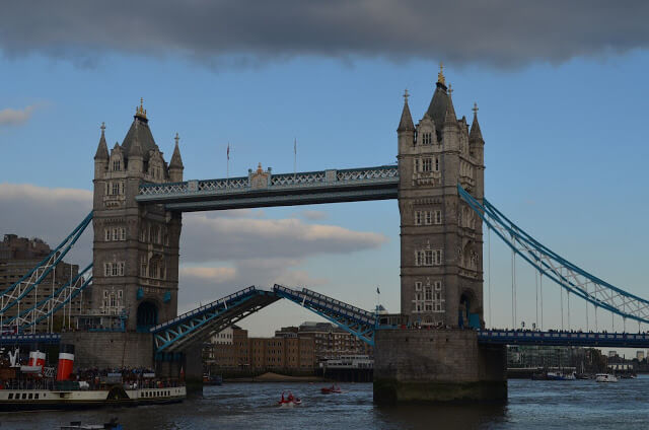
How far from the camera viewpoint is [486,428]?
226 ft

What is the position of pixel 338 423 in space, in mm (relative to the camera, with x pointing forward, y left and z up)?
(74438, -1013, -15427)

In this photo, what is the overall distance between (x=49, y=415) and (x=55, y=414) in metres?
1.09

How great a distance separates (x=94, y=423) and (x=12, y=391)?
44.4 ft

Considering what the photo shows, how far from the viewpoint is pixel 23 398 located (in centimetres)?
7994

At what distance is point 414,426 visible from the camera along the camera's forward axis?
229 feet

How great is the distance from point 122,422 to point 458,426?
24210 millimetres

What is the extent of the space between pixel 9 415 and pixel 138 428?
14221mm

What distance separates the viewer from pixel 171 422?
7419 centimetres

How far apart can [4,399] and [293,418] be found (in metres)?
22.8

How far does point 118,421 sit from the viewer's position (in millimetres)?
72562

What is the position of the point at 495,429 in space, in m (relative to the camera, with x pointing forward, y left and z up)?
(68.38, -11.62, -14.58)

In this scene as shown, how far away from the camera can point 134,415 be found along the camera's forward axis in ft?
259

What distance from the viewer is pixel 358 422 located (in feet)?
244

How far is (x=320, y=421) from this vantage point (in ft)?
251

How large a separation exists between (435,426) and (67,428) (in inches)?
976

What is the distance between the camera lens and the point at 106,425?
63.2 m

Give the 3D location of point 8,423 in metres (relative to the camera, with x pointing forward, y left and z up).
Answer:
(70.69, 22.21, -14.65)
